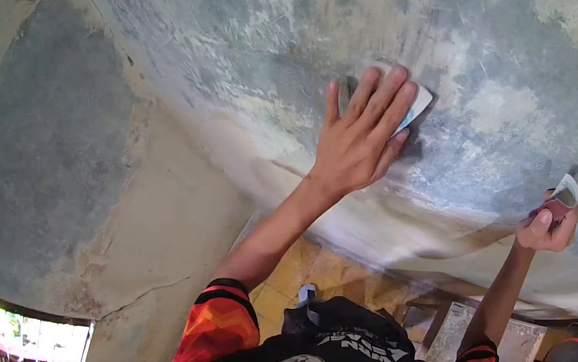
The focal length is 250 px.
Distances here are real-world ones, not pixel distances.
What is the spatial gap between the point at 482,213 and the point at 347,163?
0.264 meters

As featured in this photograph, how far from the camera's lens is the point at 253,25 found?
25.4 cm

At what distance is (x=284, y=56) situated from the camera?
0.279 metres

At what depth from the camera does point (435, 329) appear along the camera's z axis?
657 mm

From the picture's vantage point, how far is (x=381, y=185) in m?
0.454

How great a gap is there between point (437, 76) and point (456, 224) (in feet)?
1.184

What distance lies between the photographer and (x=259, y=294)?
1.469 meters

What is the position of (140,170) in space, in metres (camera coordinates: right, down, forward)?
(-0.561, -0.027, 0.829)

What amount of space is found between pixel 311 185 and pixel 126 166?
0.735 meters

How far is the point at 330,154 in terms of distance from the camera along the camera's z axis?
0.301m

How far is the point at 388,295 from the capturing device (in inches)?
53.77

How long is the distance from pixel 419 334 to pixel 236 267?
117.4 cm

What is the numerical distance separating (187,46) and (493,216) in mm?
604

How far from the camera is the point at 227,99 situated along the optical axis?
49.4 cm

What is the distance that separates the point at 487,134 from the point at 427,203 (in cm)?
22.9

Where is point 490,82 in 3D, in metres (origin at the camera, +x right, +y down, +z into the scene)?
(0.167, -0.079, 0.148)

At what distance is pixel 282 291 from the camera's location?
150.9 centimetres

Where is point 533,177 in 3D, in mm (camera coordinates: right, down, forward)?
(283, 4, 191)
